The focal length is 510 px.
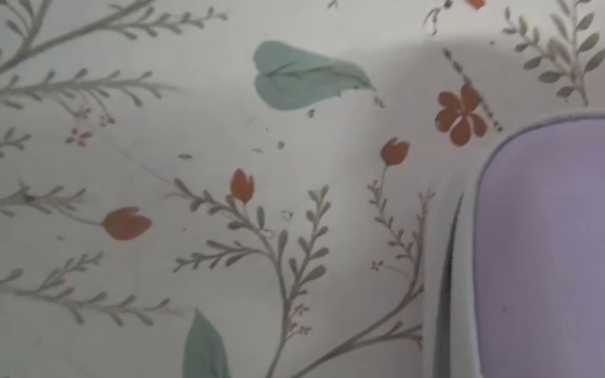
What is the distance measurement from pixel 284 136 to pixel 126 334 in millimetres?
58

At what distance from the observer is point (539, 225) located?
111mm

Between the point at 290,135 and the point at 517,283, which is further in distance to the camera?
the point at 290,135

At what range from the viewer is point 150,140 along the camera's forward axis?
135mm

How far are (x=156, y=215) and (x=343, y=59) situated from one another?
6.1 cm

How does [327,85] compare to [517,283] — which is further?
[327,85]

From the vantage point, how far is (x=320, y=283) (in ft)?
0.432

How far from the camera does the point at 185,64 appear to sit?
13.9 centimetres

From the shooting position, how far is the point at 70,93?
0.135 metres

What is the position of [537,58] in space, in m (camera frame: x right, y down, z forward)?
(0.072, -0.037, 0.148)

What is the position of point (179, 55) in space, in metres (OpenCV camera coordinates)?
(-0.030, -0.031, 0.139)

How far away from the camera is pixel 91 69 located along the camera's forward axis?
5.38 inches

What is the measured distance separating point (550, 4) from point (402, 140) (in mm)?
67

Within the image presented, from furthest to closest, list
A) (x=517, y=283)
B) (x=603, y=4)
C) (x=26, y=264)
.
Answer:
(x=603, y=4) → (x=26, y=264) → (x=517, y=283)

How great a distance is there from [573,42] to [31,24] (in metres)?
0.148

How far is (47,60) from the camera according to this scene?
13.6 centimetres

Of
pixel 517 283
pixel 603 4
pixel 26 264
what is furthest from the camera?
pixel 603 4

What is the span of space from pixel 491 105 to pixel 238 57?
0.072 meters

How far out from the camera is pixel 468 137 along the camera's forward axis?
142 millimetres

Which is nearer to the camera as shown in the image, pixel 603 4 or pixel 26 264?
pixel 26 264

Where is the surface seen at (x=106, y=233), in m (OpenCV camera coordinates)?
(-0.044, 0.010, 0.130)

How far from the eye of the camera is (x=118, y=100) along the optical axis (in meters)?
0.136

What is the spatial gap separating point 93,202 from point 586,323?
114 mm
